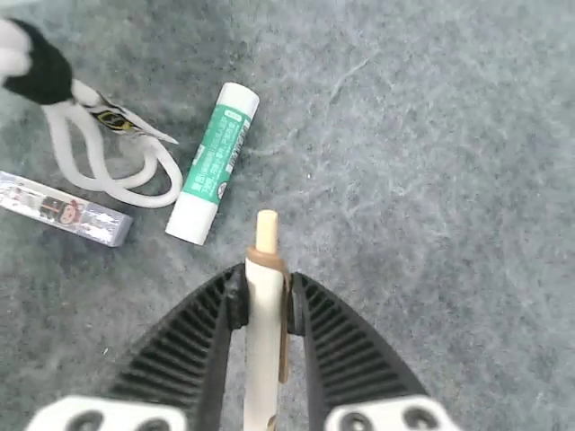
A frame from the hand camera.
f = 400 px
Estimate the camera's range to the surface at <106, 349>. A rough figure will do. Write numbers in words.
Twenty centimetres.

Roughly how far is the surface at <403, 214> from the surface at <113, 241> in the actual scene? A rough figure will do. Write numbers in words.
Fifteen centimetres.

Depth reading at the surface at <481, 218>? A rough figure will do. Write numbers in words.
Twenty-three centimetres.

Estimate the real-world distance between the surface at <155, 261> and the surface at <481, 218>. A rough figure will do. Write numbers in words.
Eighteen centimetres.

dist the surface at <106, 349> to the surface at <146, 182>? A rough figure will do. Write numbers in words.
Nine centimetres.

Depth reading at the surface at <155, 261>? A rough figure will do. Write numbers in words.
Twenty-one centimetres.

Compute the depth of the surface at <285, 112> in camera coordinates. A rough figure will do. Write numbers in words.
Twenty-two centimetres.

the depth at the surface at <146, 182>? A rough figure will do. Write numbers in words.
Twenty-one centimetres.

